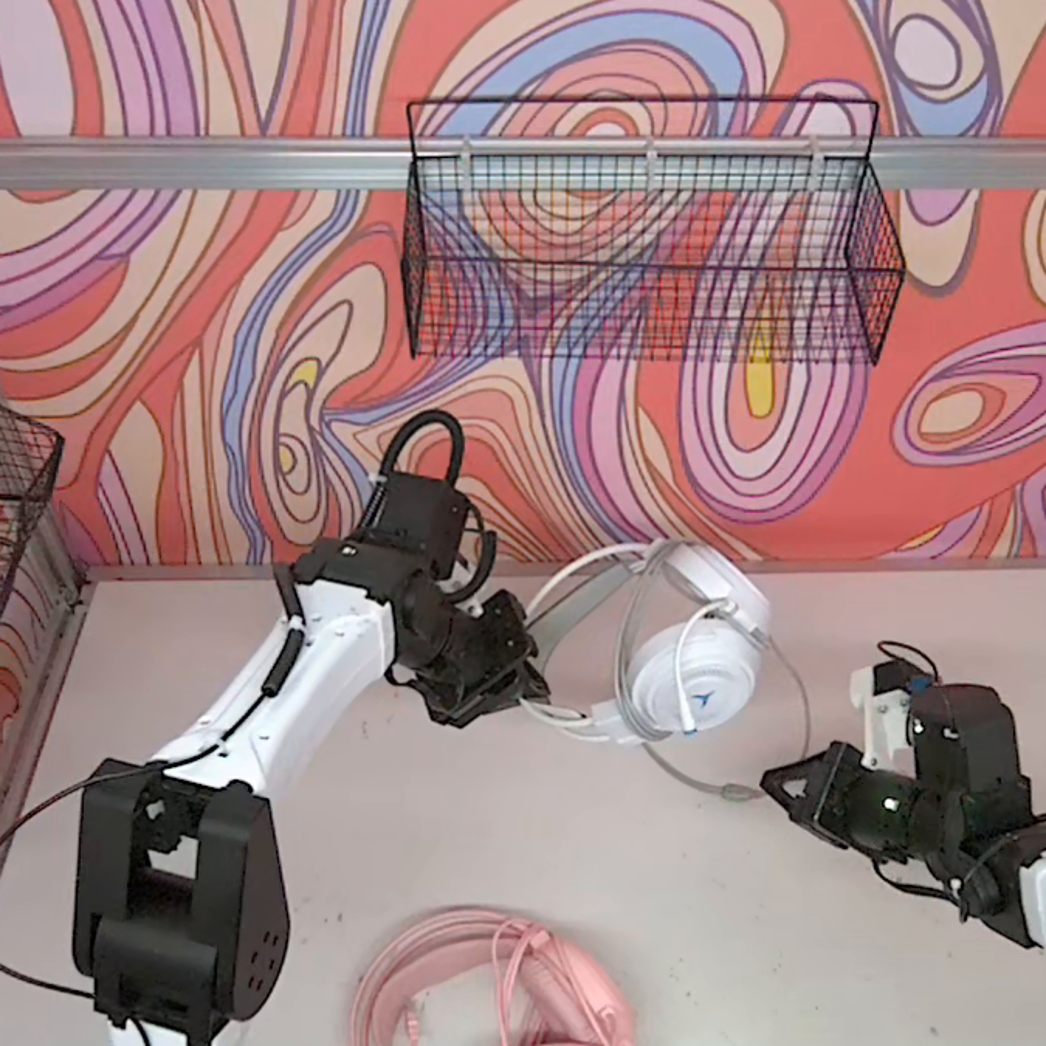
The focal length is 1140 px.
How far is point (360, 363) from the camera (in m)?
1.102
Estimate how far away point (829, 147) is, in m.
0.919
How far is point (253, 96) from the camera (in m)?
0.914
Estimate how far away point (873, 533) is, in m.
1.264
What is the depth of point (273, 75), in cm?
90.0
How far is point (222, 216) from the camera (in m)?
0.984
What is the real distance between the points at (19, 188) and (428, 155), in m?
0.353
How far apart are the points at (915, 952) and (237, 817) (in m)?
0.635
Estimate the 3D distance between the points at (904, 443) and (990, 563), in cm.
21.5
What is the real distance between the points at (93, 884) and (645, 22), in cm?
75.2
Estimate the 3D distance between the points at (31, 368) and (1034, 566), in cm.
107.9
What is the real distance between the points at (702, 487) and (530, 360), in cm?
23.9
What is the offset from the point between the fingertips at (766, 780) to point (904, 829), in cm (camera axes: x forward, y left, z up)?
-12.3, -7.5, -2.4
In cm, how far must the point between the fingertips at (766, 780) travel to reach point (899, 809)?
14.9
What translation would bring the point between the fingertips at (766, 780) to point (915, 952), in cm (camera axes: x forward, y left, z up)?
3.1, -13.1, -14.8
